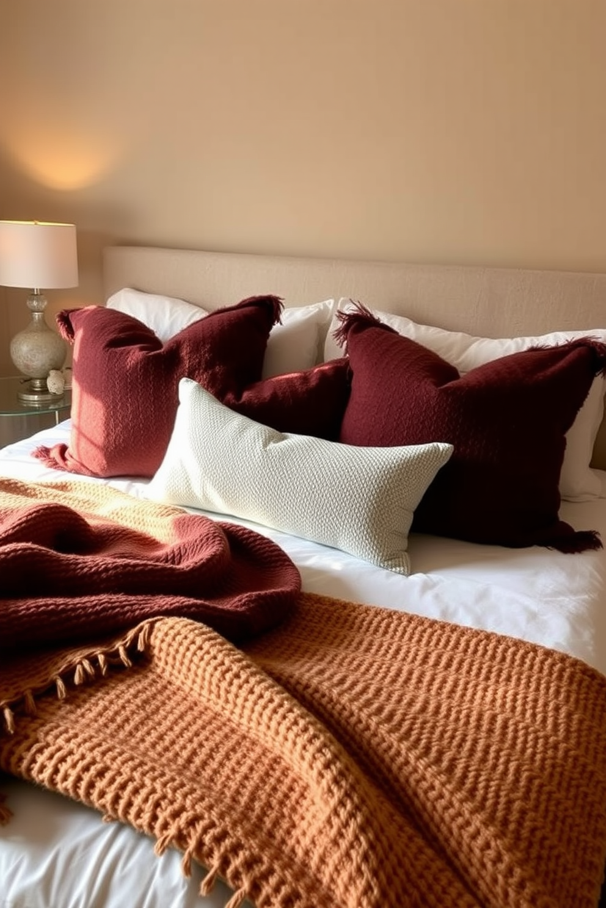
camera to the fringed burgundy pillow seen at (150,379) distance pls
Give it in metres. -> 2.69
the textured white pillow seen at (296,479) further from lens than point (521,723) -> Yes
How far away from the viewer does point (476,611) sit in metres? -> 2.15
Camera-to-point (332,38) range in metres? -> 3.01
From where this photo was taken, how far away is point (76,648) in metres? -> 1.92
